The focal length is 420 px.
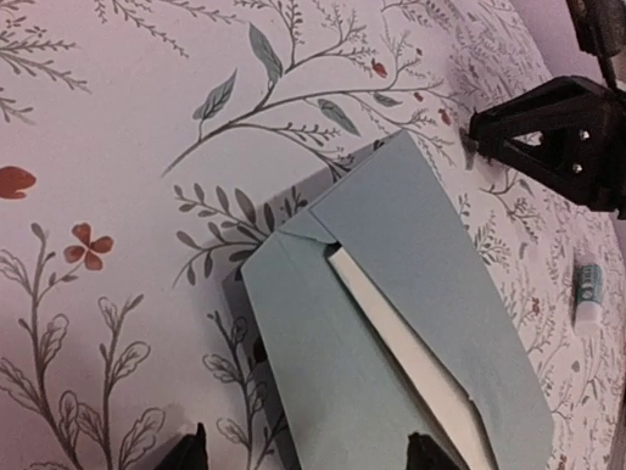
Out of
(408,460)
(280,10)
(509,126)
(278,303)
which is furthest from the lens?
(509,126)

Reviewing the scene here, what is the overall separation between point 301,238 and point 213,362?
0.045 metres

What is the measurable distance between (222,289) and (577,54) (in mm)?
703

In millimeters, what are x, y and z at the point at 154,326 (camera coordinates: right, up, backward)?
(-40, -23, -98)

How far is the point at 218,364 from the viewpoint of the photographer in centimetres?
10.6

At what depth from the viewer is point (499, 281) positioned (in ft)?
0.722

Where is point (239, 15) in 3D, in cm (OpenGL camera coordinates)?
(-2.9, 8.8, -14.8)

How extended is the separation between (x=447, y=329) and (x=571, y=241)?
0.889ft

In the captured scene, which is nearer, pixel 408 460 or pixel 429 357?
pixel 408 460

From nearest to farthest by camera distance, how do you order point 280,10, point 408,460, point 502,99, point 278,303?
1. point 408,460
2. point 278,303
3. point 280,10
4. point 502,99

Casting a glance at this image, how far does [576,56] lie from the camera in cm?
54.6

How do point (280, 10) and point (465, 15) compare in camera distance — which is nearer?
point (280, 10)

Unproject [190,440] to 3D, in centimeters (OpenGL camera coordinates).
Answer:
(-2.8, -4.8, -8.5)

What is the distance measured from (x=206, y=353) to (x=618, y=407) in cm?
49.6

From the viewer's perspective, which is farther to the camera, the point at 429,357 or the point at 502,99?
the point at 502,99

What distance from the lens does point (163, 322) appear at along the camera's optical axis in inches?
3.95

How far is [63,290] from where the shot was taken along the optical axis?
8.6cm

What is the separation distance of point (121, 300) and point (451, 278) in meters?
0.135

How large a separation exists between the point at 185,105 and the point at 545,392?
0.262 metres

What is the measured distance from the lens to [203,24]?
13.6 cm

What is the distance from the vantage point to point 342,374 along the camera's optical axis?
0.123 meters

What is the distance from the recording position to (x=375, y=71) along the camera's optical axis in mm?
197

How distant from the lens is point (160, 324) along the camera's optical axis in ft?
0.326
